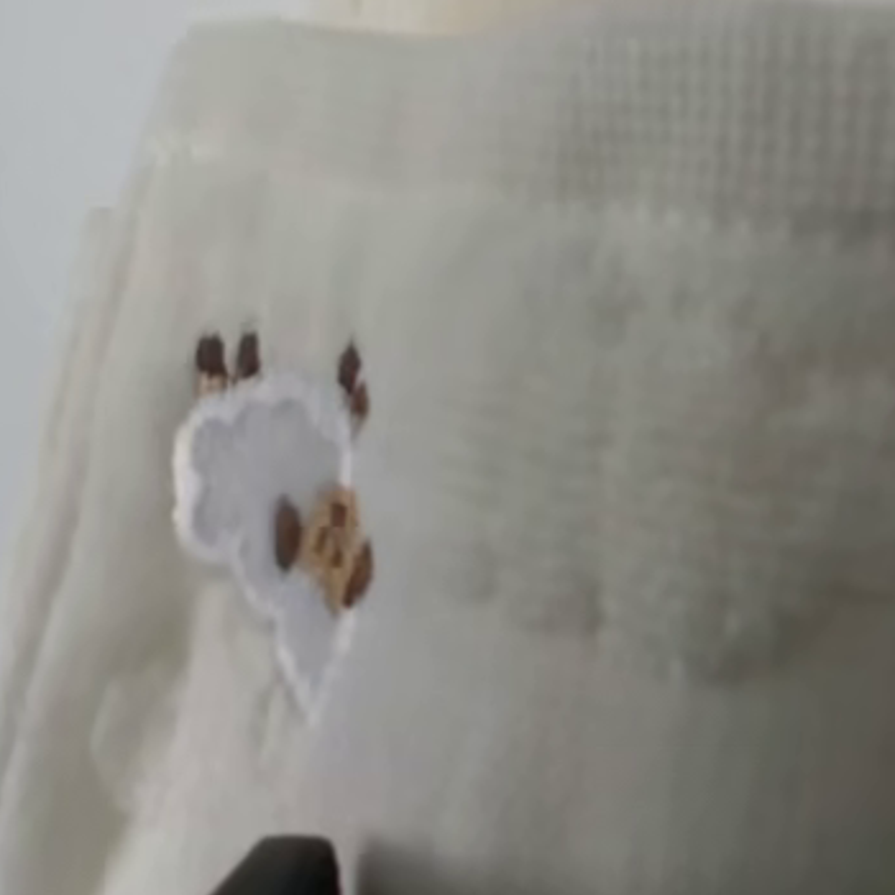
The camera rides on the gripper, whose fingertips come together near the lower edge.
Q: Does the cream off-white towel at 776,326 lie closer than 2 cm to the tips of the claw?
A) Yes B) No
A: B
